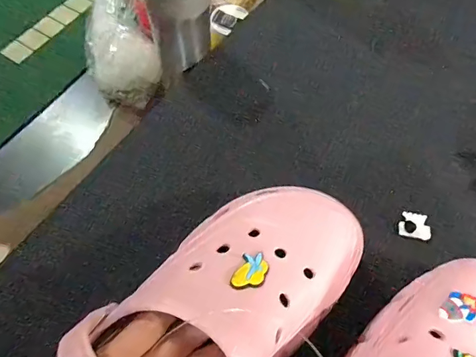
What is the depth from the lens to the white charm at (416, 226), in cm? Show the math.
Edges: (397, 223), (431, 231)
Physical span across the line of sight ≈ 3.1 cm
Apparent span = √((431 - 397)² + (231 - 223)²) = 35 px
Focal length ≈ 410 px
Depth = focal length × physical span / apparent span = 410 × 3.1 / 35 = 36.3 cm
